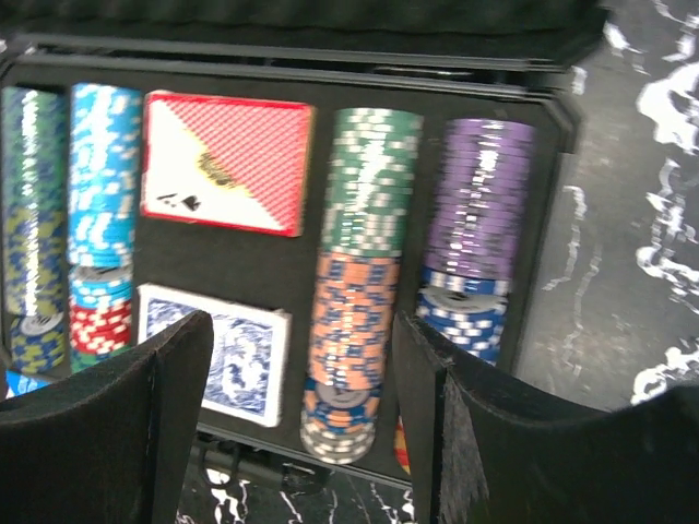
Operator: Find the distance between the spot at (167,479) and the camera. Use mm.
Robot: ~104 mm
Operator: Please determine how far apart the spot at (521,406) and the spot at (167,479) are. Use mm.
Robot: ~79 mm
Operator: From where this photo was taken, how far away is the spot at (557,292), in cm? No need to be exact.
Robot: ~27 cm
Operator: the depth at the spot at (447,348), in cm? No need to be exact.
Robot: ~11 cm
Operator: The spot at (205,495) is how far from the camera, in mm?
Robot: ~350 mm
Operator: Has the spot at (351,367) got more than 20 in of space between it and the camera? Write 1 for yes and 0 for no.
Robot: 0
